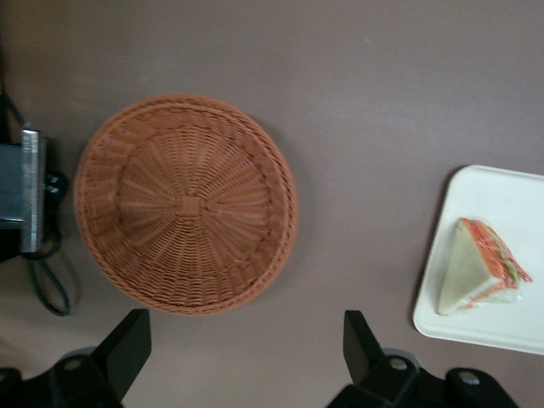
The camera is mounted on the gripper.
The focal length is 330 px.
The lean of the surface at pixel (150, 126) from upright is 32 degrees.
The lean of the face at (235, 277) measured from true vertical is 36 degrees.
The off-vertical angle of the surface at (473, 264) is 5 degrees.
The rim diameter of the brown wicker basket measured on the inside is 27.5 cm.
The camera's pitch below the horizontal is 78 degrees.
